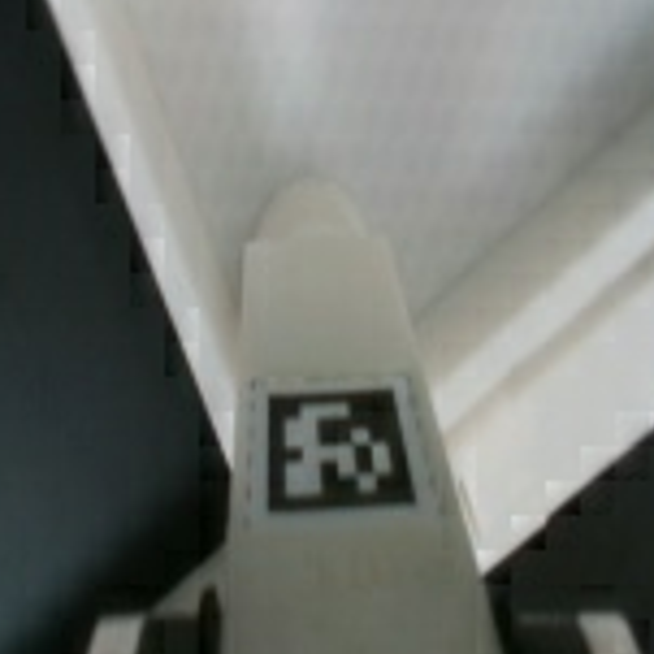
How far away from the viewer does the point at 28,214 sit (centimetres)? 17.4 cm
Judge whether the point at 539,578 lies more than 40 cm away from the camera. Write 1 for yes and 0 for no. 0
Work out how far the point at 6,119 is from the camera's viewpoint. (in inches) 6.7 in
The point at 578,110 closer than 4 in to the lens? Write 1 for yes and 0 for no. 0
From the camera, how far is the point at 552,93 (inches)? 6.8 in
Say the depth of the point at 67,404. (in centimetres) 18.6 cm
